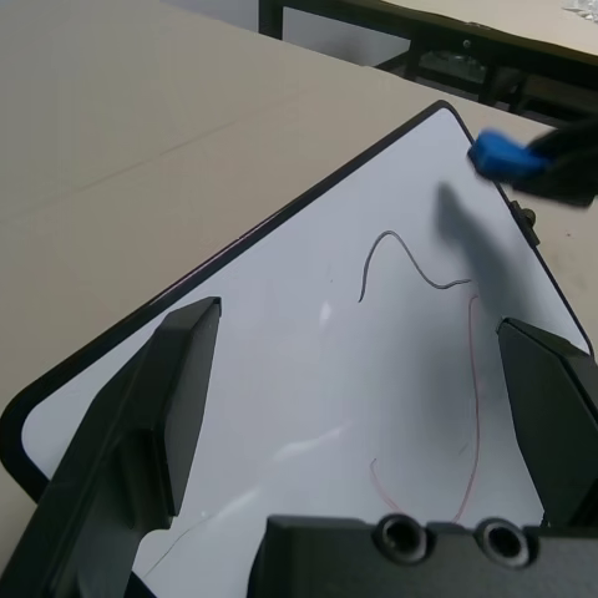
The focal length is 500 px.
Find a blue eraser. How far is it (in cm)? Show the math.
Position in the image: (500, 161)
Endpoints: (474, 144), (530, 176)
Span in the image = sqrt((530 - 474)^2 + (176 - 144)^2) = 64 px
Real span: about 3.4 cm
Distance = focal length * real span / span in the image = 500 * 3.4 / 64 = 26.6 cm
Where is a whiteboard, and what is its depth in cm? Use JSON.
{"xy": [341, 401], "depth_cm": 17.3}
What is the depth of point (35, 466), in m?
0.108
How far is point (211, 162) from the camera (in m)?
0.379
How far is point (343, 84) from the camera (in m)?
0.484
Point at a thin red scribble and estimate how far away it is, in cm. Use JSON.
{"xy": [375, 480], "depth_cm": 17.8}
